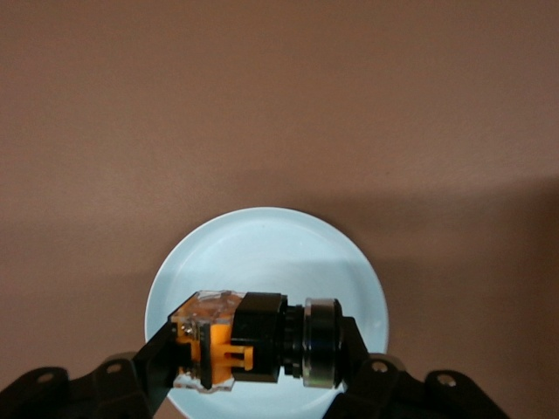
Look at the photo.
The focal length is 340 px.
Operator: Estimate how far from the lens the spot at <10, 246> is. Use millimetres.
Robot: It's 274 mm away.
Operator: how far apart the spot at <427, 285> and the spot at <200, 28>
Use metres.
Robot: Somewhere around 0.28 m.
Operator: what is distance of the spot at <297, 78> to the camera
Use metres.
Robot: Estimated at 0.27 m.
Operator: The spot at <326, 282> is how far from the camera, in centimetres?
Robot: I'd say 27 cm.
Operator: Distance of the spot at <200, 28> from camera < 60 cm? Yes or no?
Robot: yes
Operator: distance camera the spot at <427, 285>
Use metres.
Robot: Depth: 0.28 m.
